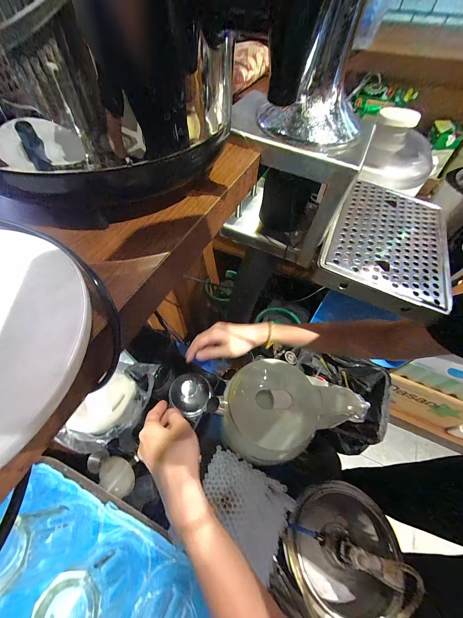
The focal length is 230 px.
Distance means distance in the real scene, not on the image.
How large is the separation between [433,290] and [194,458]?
33.4cm

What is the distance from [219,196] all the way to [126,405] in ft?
1.150

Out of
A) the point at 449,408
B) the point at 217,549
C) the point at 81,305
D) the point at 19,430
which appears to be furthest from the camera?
the point at 449,408

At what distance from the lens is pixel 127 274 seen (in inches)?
6.31

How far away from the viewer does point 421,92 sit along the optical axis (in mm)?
728

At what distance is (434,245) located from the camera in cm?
34.1

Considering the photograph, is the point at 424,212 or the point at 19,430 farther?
the point at 424,212

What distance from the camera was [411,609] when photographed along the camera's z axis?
46.5cm

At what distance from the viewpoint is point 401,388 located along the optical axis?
99.6 cm

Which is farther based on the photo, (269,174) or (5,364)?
(269,174)

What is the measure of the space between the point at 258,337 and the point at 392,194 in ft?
1.037

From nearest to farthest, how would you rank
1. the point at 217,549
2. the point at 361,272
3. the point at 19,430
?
the point at 19,430, the point at 217,549, the point at 361,272

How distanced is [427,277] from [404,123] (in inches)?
15.52

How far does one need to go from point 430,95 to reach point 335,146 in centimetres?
79.1

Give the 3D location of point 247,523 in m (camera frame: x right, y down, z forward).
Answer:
(0.021, 0.281, 0.290)

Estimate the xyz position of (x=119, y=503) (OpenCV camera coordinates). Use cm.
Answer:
(-16.7, 29.1, 32.7)

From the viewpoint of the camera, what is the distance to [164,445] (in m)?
0.236

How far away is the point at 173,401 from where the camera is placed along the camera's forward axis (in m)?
0.508

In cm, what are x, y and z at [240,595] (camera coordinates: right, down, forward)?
(0.7, 21.2, 16.2)

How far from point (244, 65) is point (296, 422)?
19.52 inches

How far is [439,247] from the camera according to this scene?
337mm

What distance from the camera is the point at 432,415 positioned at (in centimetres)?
106.6

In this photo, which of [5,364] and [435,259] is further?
[435,259]
